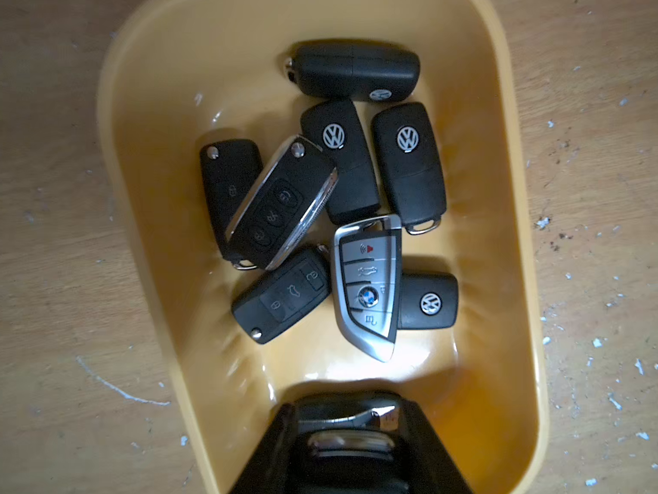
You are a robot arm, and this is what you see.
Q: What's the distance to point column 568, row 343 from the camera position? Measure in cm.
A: Around 19.4 cm.
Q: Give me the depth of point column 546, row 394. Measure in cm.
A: Around 12.9 cm.
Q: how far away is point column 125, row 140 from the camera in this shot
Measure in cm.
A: Around 12.5 cm.
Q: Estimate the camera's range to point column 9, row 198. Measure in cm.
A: Around 18.7 cm.
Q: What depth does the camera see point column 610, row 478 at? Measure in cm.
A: Around 20.9 cm.
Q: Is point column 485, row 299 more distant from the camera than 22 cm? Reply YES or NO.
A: NO.
